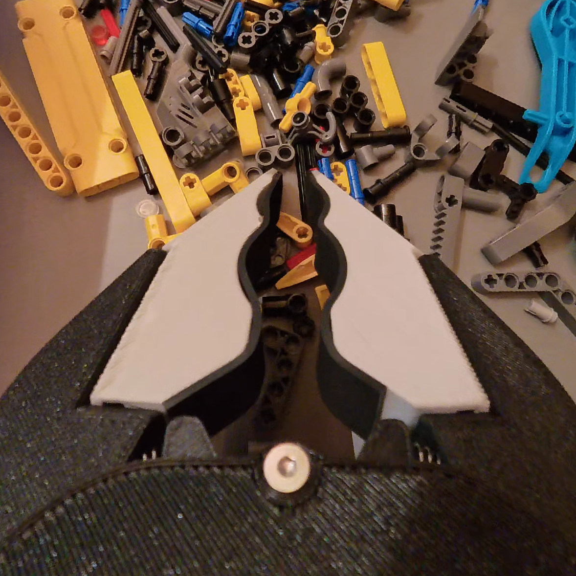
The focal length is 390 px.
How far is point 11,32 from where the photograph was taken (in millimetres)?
151

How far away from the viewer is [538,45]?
0.157 metres

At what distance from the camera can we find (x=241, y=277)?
90 millimetres

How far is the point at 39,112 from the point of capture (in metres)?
0.150

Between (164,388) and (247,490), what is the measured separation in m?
0.023

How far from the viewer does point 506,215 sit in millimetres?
156

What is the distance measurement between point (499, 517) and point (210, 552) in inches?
1.36

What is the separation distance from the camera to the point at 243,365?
0.241 ft

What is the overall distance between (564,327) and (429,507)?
0.135 m

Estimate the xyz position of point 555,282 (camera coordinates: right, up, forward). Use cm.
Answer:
(10.1, 0.4, 15.0)

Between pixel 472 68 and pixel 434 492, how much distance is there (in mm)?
167

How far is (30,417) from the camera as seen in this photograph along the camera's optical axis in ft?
0.219

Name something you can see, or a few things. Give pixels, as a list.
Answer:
- thin black axle [302, 176]

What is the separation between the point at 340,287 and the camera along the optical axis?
0.089m

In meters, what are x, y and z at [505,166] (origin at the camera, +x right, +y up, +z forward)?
(0.092, 0.053, 0.158)
